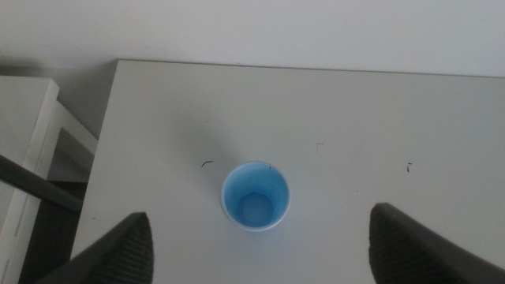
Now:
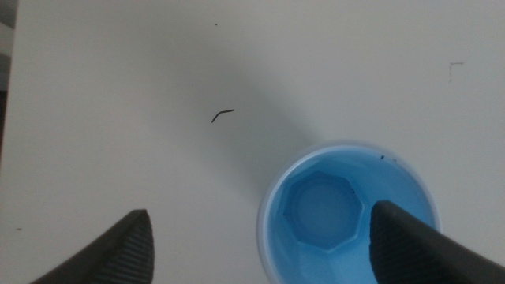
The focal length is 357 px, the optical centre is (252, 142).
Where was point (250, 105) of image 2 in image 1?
[221, 159]
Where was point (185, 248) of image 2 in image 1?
[183, 228]
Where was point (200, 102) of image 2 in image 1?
[196, 157]
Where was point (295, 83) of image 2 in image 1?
[243, 149]
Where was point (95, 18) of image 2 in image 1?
[146, 116]
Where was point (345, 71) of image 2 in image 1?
[268, 145]
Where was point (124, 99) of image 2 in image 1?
[157, 155]
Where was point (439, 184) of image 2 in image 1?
[312, 199]
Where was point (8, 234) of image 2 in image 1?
[88, 221]
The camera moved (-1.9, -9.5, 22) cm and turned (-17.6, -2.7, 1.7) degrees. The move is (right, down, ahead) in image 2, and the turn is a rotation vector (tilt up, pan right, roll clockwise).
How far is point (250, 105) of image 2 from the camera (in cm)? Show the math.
Match in image 1: (221, 159)
Lens distortion: small
With the camera's turn undone = (221, 159) rotated by (17.6, 2.7, -1.7) degrees = (236, 48)
Parallax in y = 48 - 105 = -57 px
Pixels from centre = 48 - 142 = -94 px
Depth = (focal length · move down - pixels from centre · move ahead) / parallax = (357 · (-9.5) - (-94) · 22) / (-57) = (-3391.5 - (-2068)) / (-57) = -1323.5 / (-57) = 23.2 cm
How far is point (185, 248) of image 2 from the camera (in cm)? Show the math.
Match in image 1: (183, 228)
Lens distortion: small
With the camera's turn undone = (183, 228) rotated by (17.6, 2.7, -1.7) degrees = (203, 118)
Parallax in y = 118 - 248 = -130 px
Pixels from centre = 118 - 142 = -24 px
Depth = (focal length · move down - pixels from centre · move ahead) / parallax = (357 · (-9.5) - (-24) · 22) / (-130) = (-3391.5 - (-528)) / (-130) = -2863.5 / (-130) = 22.0 cm
